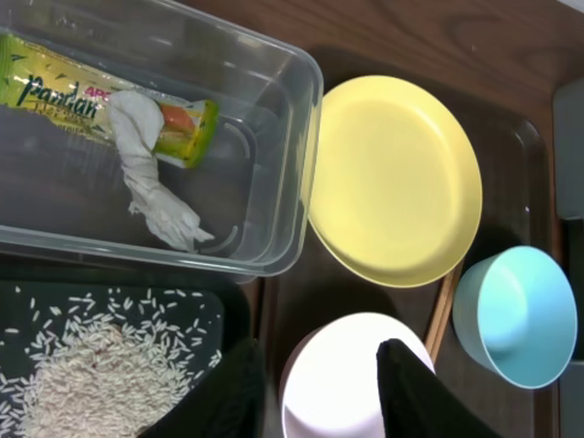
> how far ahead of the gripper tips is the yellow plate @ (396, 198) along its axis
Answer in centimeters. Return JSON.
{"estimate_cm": 26.0}
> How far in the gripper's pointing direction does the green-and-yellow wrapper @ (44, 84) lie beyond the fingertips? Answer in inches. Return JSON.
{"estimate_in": 7.5}
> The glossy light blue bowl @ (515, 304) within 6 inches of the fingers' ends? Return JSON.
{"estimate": false}
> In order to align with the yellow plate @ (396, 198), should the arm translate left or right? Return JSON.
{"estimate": "right"}
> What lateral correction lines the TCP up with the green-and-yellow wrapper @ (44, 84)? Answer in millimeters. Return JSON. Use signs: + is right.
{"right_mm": -174}
